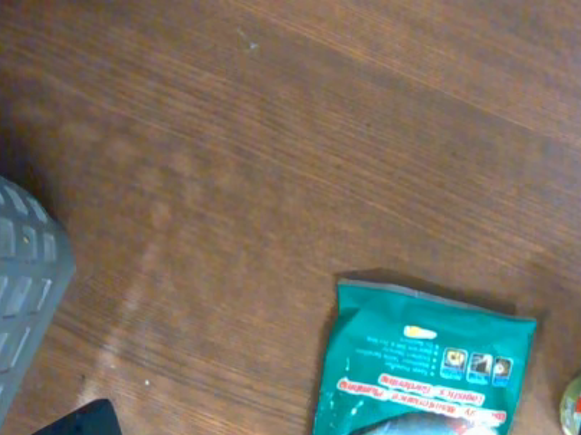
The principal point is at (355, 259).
[request] If the gripper's fingertips are the origin and the axes are the camera's (x right, y down, z forward), what are the green packet's coordinates in inches?
[reply] [2.0, 1.2, 8.5]
